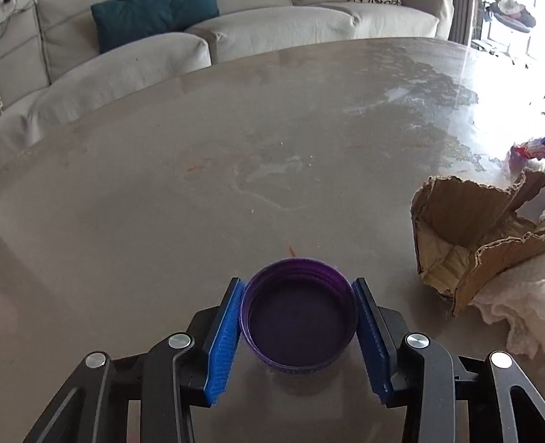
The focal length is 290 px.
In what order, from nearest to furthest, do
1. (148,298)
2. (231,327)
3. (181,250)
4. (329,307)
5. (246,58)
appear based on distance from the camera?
(231,327)
(329,307)
(148,298)
(181,250)
(246,58)

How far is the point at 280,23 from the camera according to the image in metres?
1.01

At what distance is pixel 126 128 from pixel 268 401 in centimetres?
35.2

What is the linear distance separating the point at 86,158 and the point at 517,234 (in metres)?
0.44

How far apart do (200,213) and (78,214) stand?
13.0cm

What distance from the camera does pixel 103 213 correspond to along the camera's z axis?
222mm

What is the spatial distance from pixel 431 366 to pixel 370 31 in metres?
1.56

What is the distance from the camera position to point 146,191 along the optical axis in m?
0.23

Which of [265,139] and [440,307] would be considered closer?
[440,307]

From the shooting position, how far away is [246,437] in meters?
0.11

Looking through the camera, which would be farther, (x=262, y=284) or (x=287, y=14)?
(x=287, y=14)

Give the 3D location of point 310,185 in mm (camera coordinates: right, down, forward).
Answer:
(28, -27, 215)

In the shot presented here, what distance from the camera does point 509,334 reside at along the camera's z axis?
0.11 metres

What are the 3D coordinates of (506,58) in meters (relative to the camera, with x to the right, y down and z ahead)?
(2.466, -1.762, 1.966)

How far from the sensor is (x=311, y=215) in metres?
0.19

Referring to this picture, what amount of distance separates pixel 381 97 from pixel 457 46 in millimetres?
548

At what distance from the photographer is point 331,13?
1.09m

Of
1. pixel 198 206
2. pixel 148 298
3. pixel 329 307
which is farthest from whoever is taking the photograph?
pixel 198 206

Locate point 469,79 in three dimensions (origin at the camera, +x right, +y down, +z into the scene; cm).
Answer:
(34.0, -25.2, 37.6)

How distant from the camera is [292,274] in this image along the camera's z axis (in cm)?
12.2

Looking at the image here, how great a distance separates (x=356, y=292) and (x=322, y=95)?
11.28 inches

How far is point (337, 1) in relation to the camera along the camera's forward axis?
147.3 cm

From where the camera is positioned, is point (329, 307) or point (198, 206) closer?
point (329, 307)
